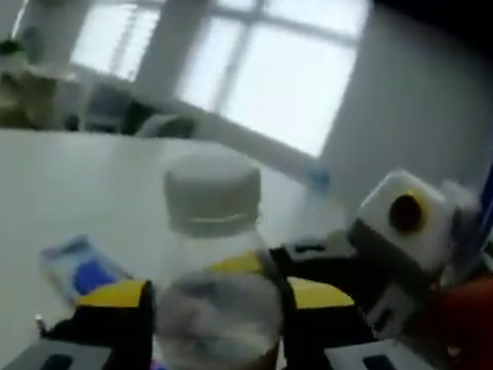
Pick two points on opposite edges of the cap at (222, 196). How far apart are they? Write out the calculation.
True size: about 2.9 cm
Opposite edges: (165, 196), (260, 196)
Size in pixels = 260 - 165 = 95 px
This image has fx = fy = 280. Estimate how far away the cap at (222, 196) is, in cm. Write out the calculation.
Depth = focal length * true size / size in pixels = 280 * 2.9 / 95 = 8.5 cm
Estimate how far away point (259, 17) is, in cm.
260.2
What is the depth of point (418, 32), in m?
1.82
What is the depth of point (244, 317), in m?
0.08
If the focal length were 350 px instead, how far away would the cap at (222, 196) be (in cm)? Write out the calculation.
Depth = focal length * true size / size in pixels = 350 * 2.9 / 95 = 10.7 cm
